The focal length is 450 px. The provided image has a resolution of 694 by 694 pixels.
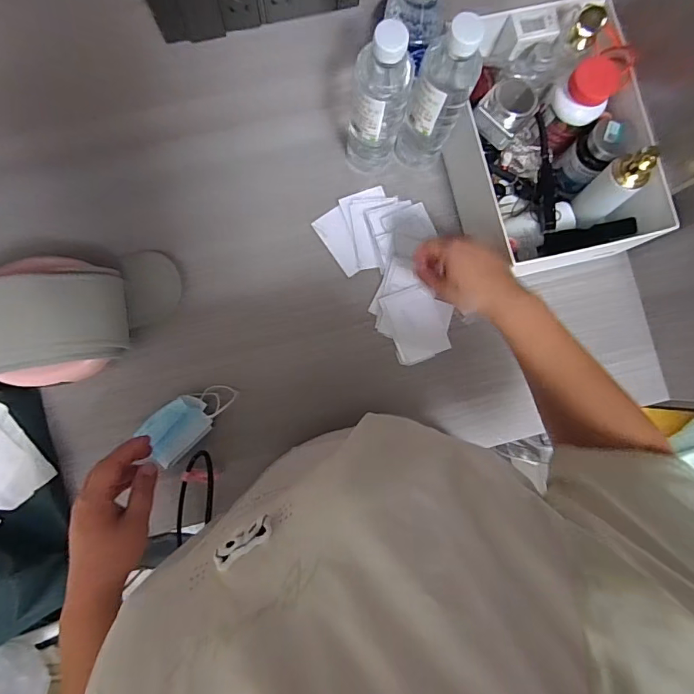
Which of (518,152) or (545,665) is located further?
(518,152)

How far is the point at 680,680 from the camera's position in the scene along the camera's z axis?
16.9 centimetres

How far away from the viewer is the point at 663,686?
0.17 meters

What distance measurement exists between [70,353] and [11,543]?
23.0 cm

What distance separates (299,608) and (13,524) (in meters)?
0.48

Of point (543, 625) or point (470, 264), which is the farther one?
point (470, 264)

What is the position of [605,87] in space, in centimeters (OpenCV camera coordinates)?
(30.2, -30.4, 52.6)

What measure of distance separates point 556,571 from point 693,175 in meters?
0.49

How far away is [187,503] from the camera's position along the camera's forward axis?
1.807 feet

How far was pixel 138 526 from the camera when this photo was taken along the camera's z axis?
42.3 cm

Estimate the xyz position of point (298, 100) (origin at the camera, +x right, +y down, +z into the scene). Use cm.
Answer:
(-6.1, -31.2, 56.8)

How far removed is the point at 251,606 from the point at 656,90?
25.12 inches

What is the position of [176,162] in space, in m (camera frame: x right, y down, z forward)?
(-0.222, -0.240, 0.585)

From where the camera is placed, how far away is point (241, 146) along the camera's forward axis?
0.56 m

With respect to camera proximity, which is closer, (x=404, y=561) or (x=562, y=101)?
(x=404, y=561)

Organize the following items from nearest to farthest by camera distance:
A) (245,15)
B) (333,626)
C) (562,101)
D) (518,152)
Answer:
(333,626), (245,15), (562,101), (518,152)

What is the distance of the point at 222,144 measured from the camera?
1.857 ft

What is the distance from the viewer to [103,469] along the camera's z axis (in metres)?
0.43

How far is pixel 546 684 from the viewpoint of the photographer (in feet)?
0.58

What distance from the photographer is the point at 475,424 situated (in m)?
0.59

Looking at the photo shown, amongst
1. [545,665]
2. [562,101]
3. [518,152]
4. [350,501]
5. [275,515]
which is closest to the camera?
[545,665]

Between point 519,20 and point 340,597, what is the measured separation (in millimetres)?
615

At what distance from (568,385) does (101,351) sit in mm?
519
